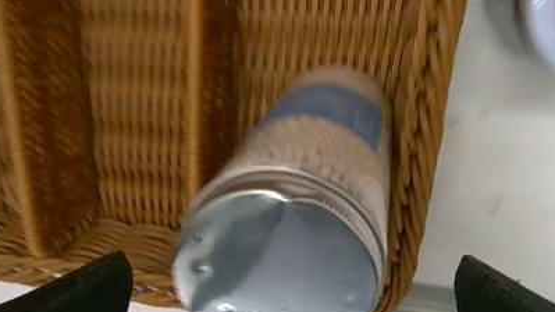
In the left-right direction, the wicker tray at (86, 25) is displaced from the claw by 11.2 cm to the left.
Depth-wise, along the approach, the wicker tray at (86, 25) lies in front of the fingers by 16.6 cm.
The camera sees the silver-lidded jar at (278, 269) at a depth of 14.3 cm.
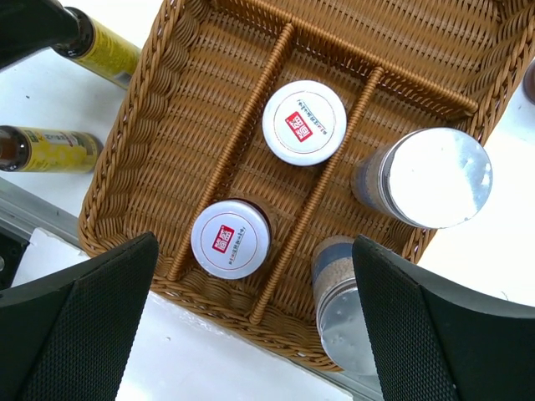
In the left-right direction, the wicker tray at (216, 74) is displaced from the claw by 4.8 cm to the left.
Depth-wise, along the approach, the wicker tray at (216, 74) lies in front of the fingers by 23.0 cm.
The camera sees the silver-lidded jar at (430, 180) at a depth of 18.0 cm.
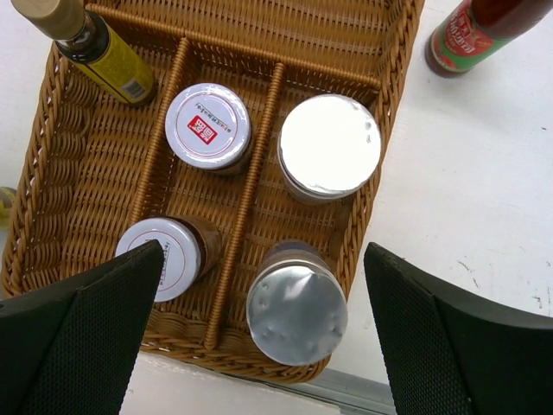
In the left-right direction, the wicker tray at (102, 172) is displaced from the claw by 17.0 cm to the left.
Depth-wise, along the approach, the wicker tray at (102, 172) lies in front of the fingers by 16.2 cm.
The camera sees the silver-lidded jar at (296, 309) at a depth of 18.6 cm.
